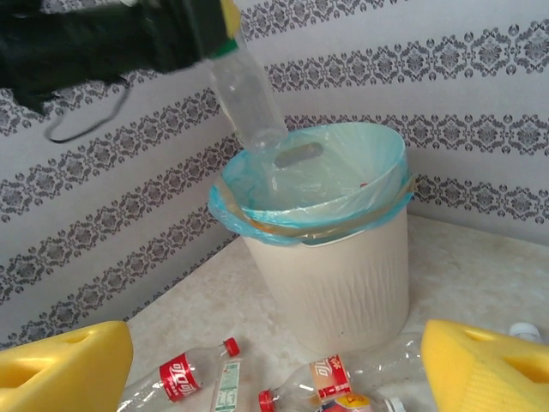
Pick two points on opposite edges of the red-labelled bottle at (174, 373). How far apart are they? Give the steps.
Real size ≈ 6.2 cm
Opposite edges: (168, 361), (187, 395)
Size in pixels = √((187 − 168)² + (395 − 361)²) = 39 px
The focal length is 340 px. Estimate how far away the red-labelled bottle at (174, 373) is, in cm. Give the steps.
Depth = focal length × real size / size in pixels = 340 × 6.2 / 39 = 54.1 cm
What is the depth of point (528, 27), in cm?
47.3
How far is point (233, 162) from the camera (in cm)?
52.5
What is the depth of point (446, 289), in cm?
58.3
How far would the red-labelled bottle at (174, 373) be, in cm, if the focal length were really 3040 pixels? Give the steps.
Depth = focal length × real size / size in pixels = 3040 × 6.2 / 39 = 483.3 cm
